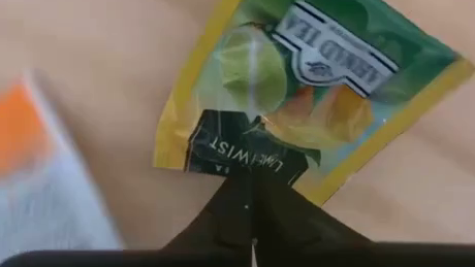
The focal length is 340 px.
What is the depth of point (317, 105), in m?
0.089
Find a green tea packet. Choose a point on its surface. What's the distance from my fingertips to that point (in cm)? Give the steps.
Where the fingertips would meet: pixel (251, 180), depth ≈ 10.9 cm
Green tea packet: pixel (315, 74), depth ≈ 8.6 cm
Ahead = object depth - fingertip depth = 8.6 - 10.9 = -2.3 cm
Right of the fingertips ≈ 1.4 cm
Down from the fingertips ≈ -3.1 cm
Distance = sqrt(ahead^2 + right^2 + down^2) = sqrt((-2.3)^2 + 1.4^2 + (-3.1)^2) = 4.1 cm
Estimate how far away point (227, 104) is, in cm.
8.9
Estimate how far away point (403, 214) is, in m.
0.113
